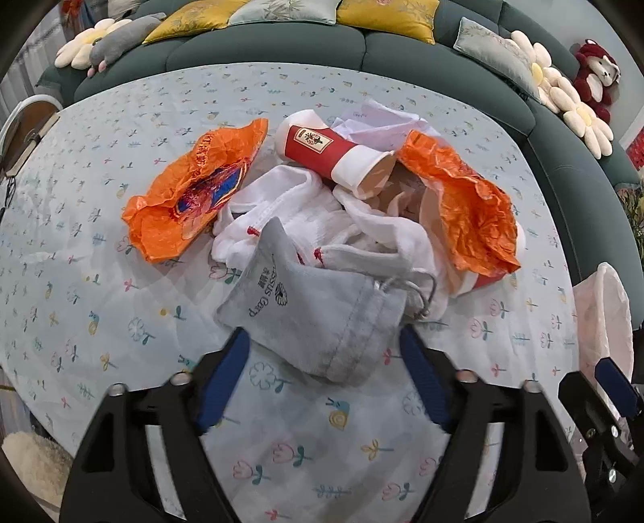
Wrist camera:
Operator: Find the distance between the orange wrapper at [193, 189] and the camera.
Options: 0.18 meters | 0.04 meters | 0.07 meters | 0.11 meters
Robot: 0.18 meters
Operator: So how much further back is the grey drawstring pouch at [318, 314] than the spot at pixel [224, 394], then?
Options: 0.01 meters | 0.04 meters | 0.03 meters | 0.02 meters
Robot: 0.04 meters
Operator: Could you tell me how far apart the orange wrapper at [193, 189] and the grey drawstring pouch at [318, 314] really are?
Options: 0.04 meters | 0.15 meters | 0.08 meters | 0.28 meters
Robot: 0.15 meters
Operator: I want the depth gap: how far behind the spot at pixel [455, 266] is the spot at pixel [210, 233]?
Options: 0.04 meters | 0.02 meters | 0.07 meters
Robot: 0.04 meters
Operator: How far from the white cloth at [306, 217] is the spot at pixel [210, 233]?
Options: 0.08 meters | 0.04 meters | 0.16 meters
Robot: 0.08 meters
